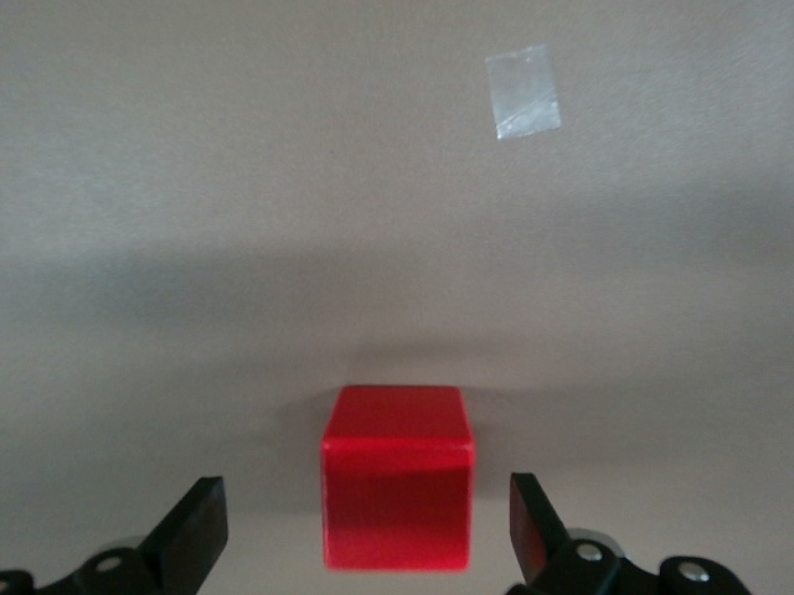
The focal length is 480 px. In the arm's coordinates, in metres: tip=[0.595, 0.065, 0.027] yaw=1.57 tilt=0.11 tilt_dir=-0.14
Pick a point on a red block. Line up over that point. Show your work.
Red block: pixel (397, 476)
Spot straight below the gripper: (370, 484)
Gap right in the picture ≈ 0.010 m
Gap up in the picture ≈ 0.008 m
Picture right, in the arm's axes = (cos(yaw), sin(yaw)) = (cos(1.57), sin(1.57)) = (0.001, 1.000)
Picture up, in the arm's axes = (-sin(yaw), cos(yaw)) = (-1.000, 0.001)
Move = gap right × picture right + gap up × picture up = 0.010 × (0.001, 1.000) + 0.008 × (-1.000, 0.001) = (-0.008, 0.010) m
New position = tip + move = (0.595, 0.065) + (-0.008, 0.010) = (0.587, 0.075) m
Distance to move = √((-0.008)² + 0.010²) = 0.013 m
Lined up already (within 0.02 m)? 0.013 < 0.02, so yes
